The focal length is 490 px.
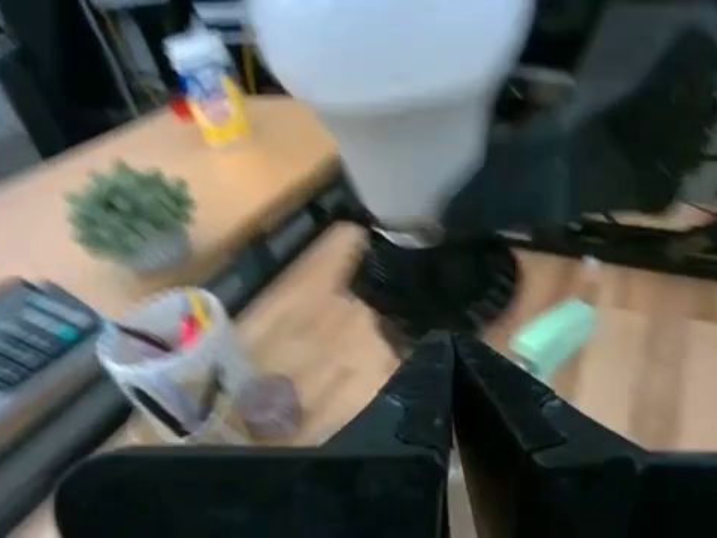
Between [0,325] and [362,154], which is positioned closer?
[362,154]

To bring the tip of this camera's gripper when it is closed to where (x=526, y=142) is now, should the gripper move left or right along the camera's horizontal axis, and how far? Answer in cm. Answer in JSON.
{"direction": "right", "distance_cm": 2.3}

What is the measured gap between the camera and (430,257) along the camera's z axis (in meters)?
0.125

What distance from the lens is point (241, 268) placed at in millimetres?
771

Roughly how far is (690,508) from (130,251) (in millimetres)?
678

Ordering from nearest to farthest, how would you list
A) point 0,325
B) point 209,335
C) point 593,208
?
1. point 593,208
2. point 209,335
3. point 0,325

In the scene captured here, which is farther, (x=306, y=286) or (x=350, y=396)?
(x=306, y=286)

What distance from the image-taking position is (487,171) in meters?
0.111

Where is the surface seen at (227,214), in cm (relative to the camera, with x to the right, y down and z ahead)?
(-21.2, -8.9, 80.5)

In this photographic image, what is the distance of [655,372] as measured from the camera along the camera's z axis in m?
0.476

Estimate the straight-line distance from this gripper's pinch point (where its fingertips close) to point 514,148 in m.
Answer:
0.053

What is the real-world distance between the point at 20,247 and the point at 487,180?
0.943 m

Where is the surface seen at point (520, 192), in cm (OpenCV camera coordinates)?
(4.1, -1.9, 12.0)

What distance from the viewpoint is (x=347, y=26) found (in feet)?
0.284

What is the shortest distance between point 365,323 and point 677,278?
0.399 m

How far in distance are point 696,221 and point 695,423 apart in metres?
0.354

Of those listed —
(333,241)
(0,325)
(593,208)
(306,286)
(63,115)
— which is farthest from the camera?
(63,115)

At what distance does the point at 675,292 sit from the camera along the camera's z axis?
0.562 metres

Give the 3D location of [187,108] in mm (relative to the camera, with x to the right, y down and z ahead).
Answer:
(-440, -415, 1280)

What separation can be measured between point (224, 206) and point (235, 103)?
328 millimetres

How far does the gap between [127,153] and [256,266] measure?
1.925 feet

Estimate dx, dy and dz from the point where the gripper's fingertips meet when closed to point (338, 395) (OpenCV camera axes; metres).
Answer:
(-0.040, 0.120, 0.428)

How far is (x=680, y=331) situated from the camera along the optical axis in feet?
1.679

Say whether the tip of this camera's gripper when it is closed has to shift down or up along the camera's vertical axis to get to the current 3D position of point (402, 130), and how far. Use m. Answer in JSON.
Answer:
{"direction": "up", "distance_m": 0.049}

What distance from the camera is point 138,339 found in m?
0.501

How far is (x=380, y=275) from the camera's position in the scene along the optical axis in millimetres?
134

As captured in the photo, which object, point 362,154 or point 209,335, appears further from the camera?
point 209,335
